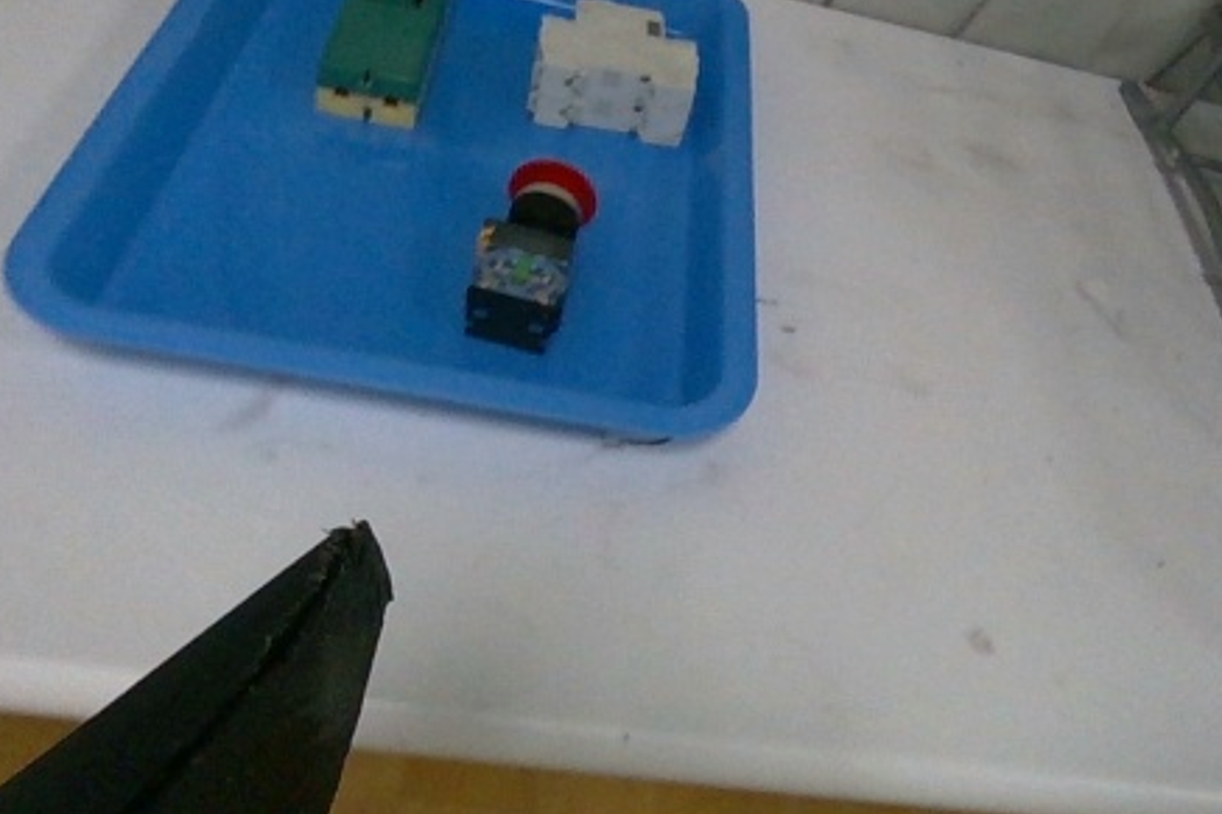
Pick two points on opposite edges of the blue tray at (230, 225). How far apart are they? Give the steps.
Real span: about 26.0 cm
Opposite edges: (112, 96), (751, 208)
Span in pixels = sqrt((751 - 112)^2 + (208 - 96)^2) = 649 px
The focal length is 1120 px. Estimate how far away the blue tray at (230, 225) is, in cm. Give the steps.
Distance = focal length * real span / span in pixels = 1120 * 26.0 / 649 = 44.9 cm
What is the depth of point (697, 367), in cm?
43.8
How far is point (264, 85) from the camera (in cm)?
50.2
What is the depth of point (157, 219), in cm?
43.1
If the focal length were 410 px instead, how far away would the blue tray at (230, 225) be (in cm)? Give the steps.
Distance = focal length * real span / span in pixels = 410 * 26.0 / 649 = 16.4 cm
